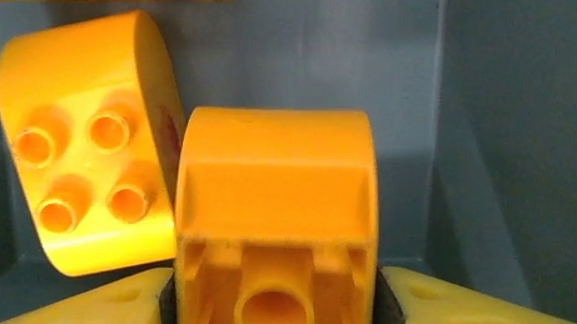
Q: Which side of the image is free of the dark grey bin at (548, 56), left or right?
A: left
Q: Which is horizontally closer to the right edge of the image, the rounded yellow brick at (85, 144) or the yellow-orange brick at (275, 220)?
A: the yellow-orange brick
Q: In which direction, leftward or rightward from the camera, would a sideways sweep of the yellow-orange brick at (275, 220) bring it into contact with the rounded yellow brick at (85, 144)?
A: leftward
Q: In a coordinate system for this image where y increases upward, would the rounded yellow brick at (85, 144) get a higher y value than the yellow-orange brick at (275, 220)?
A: yes
